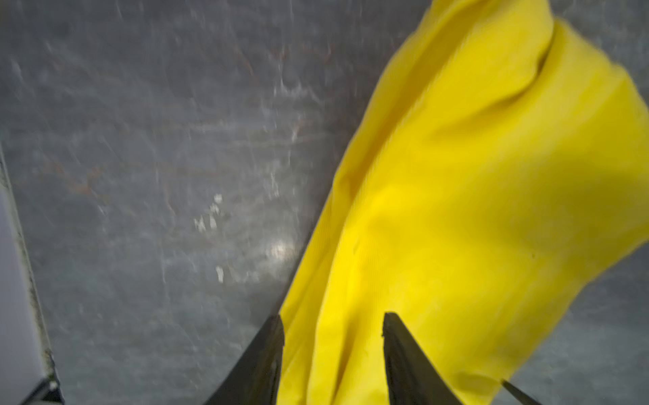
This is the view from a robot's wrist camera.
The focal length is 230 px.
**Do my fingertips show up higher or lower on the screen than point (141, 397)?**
higher

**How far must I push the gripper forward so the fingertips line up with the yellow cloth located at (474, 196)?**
about 9.1 centimetres

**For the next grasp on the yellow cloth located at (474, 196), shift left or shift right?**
right

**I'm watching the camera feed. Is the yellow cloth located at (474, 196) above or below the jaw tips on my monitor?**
above

